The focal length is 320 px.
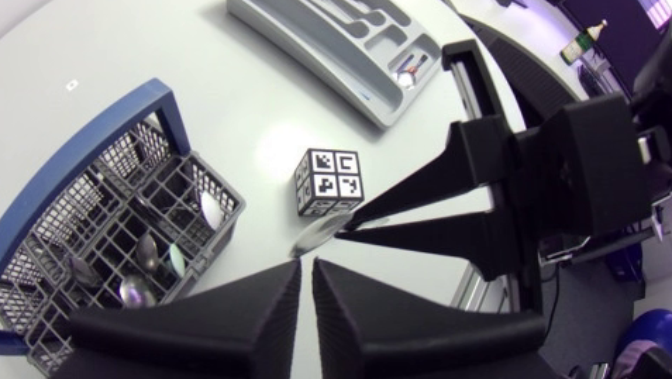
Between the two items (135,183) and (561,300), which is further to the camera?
(561,300)

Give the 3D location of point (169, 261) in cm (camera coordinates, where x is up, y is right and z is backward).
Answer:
(-5.2, -11.7, -20.1)

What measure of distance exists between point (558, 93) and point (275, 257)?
2222 millimetres

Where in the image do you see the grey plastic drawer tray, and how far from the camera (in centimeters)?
(320,17), 45.9 centimeters

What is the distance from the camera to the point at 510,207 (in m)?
0.130

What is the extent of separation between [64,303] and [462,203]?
20.44 inches

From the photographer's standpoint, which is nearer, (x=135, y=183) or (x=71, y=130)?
(x=135, y=183)

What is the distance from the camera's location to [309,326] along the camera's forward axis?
0.336 m

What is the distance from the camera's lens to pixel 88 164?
0.407 ft

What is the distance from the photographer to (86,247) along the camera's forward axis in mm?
179

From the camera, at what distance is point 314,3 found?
1.681 ft

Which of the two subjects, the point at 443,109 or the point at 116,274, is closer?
the point at 116,274

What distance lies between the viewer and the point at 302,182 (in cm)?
36.7

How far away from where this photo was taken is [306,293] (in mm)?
350

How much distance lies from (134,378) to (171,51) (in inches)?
19.03

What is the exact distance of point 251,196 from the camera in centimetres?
36.7

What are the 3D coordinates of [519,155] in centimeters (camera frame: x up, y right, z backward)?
(1.4, 8.1, -12.5)

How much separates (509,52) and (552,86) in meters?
0.379
